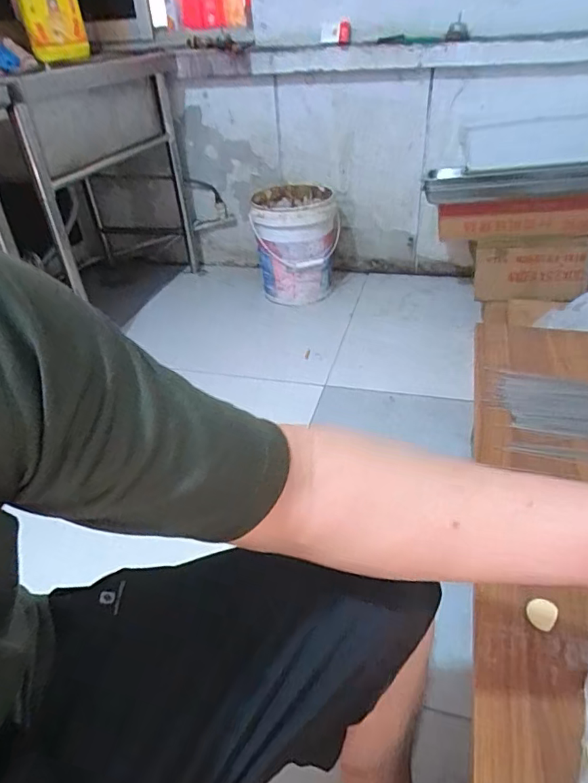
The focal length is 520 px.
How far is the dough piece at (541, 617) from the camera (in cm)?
58.3
